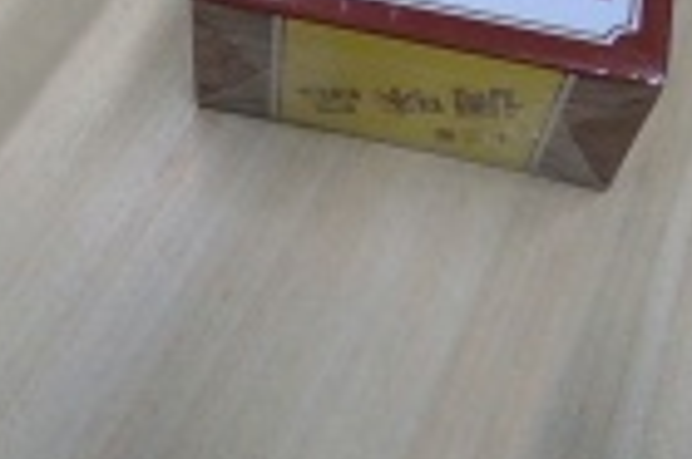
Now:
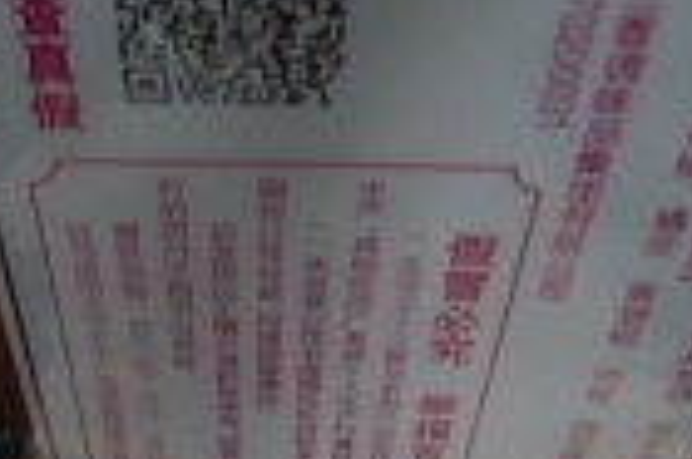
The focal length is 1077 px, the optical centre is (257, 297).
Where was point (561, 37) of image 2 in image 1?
out of view
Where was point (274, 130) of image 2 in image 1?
out of view
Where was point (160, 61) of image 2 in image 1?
out of view
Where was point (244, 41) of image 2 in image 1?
out of view
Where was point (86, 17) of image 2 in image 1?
out of view
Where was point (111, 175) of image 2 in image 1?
out of view
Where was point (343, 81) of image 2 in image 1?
out of view
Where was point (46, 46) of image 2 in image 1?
out of view
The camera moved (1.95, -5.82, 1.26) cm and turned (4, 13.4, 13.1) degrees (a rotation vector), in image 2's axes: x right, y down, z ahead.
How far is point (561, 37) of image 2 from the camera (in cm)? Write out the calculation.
In image 1: out of view, so can't triangulate
Depth ~ 5.3 cm
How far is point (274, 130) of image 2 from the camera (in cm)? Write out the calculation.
In image 1: out of view, so can't triangulate
Depth ~ 5.8 cm
